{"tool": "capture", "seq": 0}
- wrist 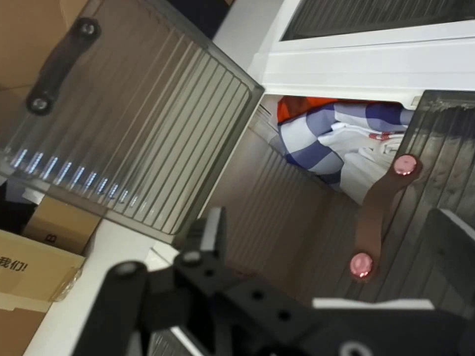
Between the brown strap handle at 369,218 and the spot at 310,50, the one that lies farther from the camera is the spot at 310,50.
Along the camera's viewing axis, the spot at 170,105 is 14.6 inches out.
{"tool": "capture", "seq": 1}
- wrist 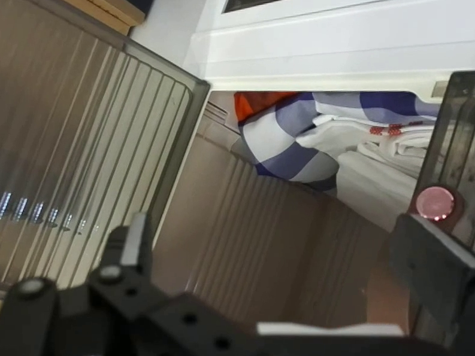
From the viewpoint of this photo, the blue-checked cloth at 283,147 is 15.7 inches away.
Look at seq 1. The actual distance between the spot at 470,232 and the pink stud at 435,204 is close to 0.7 inches.
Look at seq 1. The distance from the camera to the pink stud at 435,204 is 7.8 inches.
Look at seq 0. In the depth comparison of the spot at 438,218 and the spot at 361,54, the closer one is the spot at 438,218.
